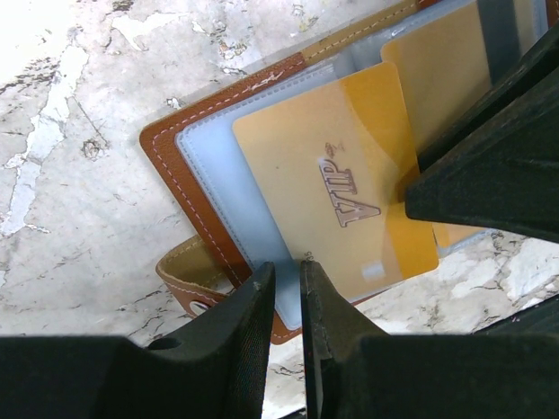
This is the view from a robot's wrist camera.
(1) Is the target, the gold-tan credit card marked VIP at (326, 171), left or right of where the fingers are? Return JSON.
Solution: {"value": "right"}
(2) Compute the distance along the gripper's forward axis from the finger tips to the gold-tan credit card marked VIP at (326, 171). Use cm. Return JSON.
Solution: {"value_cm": 1.7}
